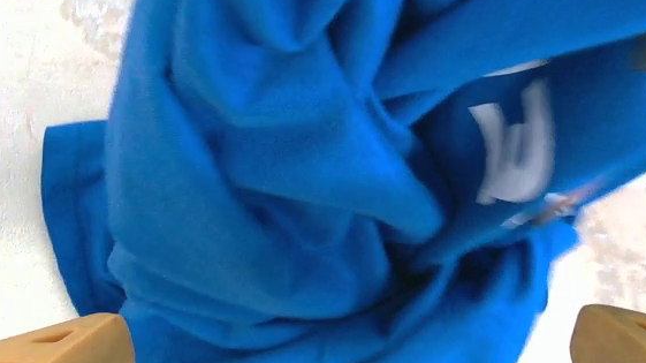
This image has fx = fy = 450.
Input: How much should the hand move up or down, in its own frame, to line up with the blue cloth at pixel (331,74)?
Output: 0.049 m up
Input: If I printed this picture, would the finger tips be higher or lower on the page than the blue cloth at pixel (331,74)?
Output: Lower
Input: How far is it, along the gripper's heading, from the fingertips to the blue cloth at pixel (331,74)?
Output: Around 0.019 m
